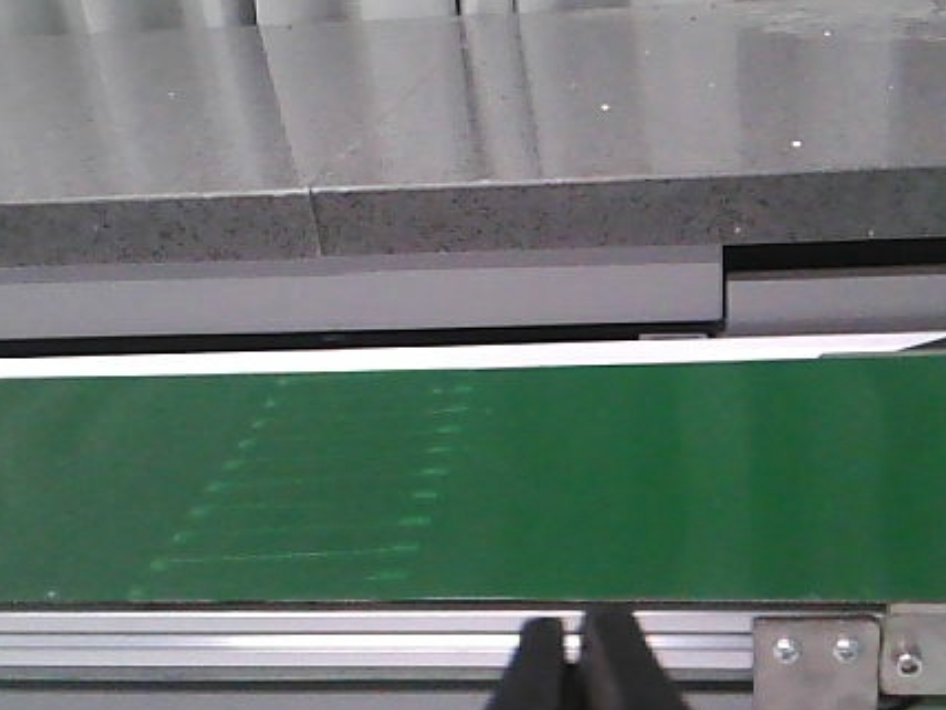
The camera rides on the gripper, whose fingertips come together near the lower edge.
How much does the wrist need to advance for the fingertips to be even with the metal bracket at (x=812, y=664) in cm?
roughly 15.6 cm

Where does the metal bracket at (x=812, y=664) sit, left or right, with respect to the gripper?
right

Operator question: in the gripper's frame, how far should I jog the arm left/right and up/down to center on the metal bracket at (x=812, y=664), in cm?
6.3 cm to the right, then 10.2 cm down

